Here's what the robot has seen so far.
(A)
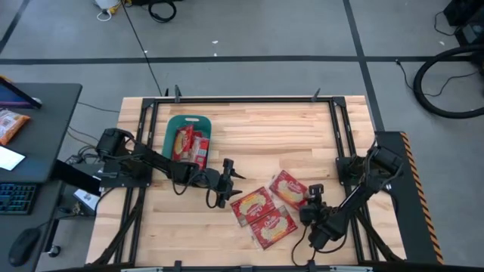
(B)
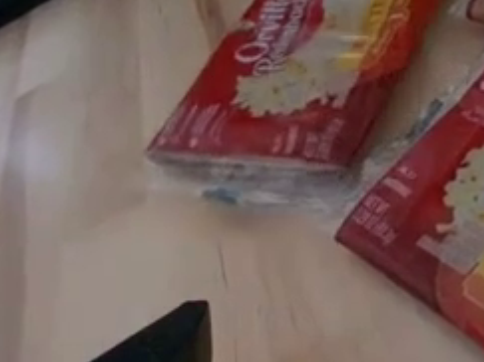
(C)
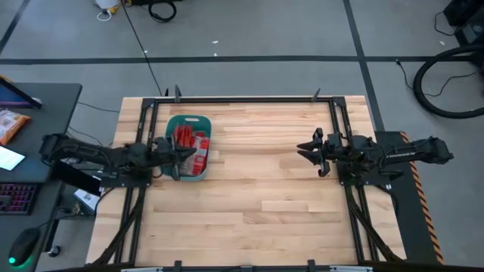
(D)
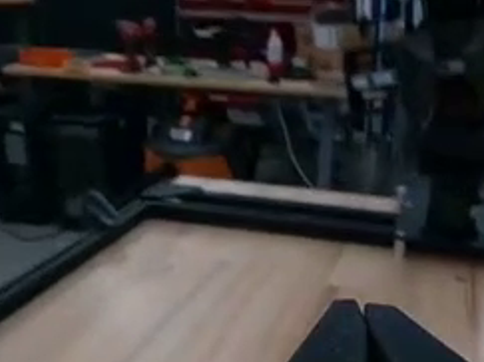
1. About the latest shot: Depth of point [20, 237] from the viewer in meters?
3.053 metres
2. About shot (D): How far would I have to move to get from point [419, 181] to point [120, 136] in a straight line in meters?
2.546 metres
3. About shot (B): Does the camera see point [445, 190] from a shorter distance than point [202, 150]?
yep
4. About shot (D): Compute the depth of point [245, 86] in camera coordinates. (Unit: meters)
2.988 metres
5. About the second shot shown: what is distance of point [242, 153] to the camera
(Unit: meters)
0.267 metres
